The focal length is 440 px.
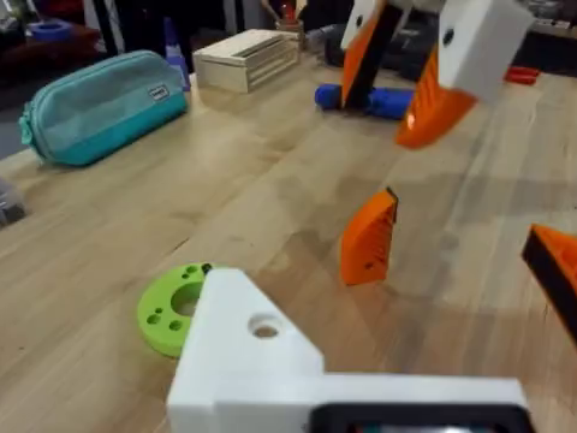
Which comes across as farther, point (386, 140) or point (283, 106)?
point (283, 106)

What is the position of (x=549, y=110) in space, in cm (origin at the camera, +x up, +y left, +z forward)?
(17.6, -43.1, 69.3)

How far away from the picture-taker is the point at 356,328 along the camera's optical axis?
1.170ft

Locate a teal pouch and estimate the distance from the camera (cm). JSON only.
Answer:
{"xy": [102, 107], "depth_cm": 59.8}

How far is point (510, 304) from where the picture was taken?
0.370 meters

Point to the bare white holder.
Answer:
[255,343]

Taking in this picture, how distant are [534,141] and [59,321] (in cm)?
62.1

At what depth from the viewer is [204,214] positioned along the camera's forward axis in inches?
19.25

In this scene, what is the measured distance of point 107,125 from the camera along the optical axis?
1.963 ft

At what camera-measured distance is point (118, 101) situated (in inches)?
24.26

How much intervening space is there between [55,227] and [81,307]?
0.130m

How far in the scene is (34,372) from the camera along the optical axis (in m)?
0.338

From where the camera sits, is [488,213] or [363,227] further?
[488,213]

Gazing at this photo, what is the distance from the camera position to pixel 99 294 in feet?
1.313

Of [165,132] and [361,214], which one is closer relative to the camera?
[361,214]

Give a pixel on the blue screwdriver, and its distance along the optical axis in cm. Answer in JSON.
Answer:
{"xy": [386, 102], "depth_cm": 64.9}

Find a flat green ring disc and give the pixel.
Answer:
(172, 312)

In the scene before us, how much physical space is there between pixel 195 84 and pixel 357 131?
0.332 m

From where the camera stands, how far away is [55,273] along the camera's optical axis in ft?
1.387

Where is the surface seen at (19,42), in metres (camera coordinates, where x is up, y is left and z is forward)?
(0.516, 0.794, 1.370)

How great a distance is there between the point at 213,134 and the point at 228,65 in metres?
0.172
